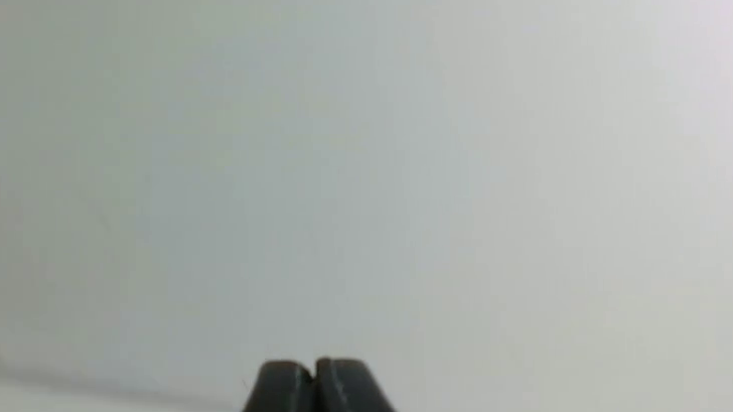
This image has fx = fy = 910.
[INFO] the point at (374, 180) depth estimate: 0.58 metres
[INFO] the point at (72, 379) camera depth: 0.59 metres
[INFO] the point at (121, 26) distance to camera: 0.55 metres
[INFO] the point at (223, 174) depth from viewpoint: 0.57 metres
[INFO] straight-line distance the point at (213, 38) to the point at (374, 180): 0.13 metres
